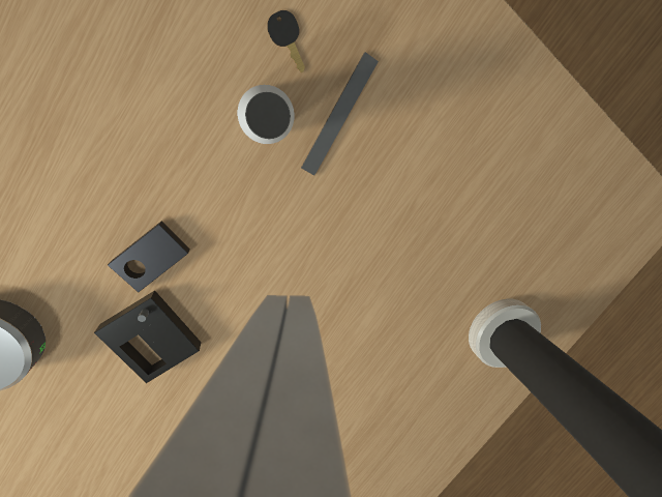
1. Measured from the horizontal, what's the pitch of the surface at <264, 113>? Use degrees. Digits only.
0
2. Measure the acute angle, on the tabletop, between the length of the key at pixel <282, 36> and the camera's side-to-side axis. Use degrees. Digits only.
65
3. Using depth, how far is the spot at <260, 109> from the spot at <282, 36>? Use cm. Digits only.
12
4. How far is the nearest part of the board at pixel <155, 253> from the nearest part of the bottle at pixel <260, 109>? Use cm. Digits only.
12
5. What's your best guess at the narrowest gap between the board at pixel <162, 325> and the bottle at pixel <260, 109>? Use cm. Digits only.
18
